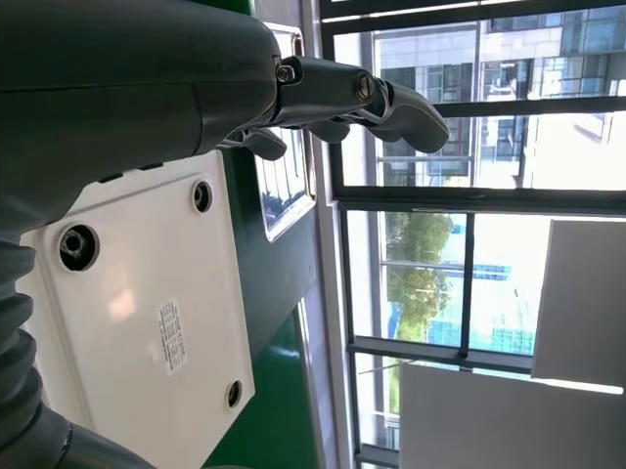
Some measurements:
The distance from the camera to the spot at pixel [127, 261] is 0.314 meters.
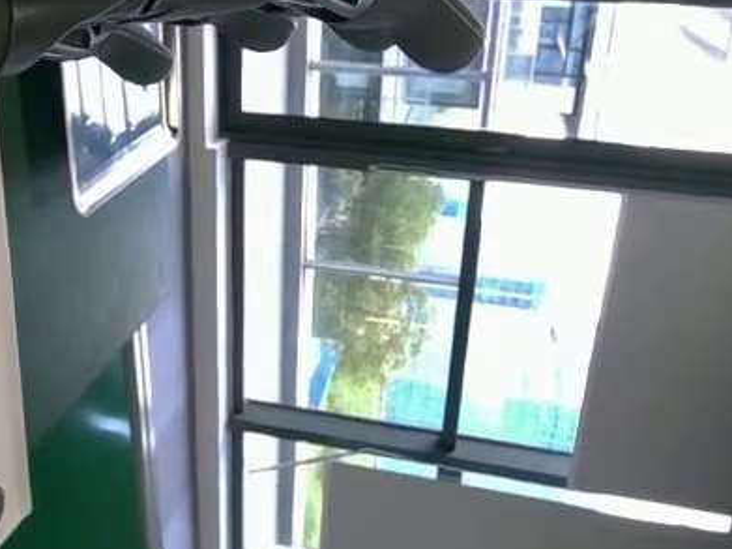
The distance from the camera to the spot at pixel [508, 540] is 3.252 meters.
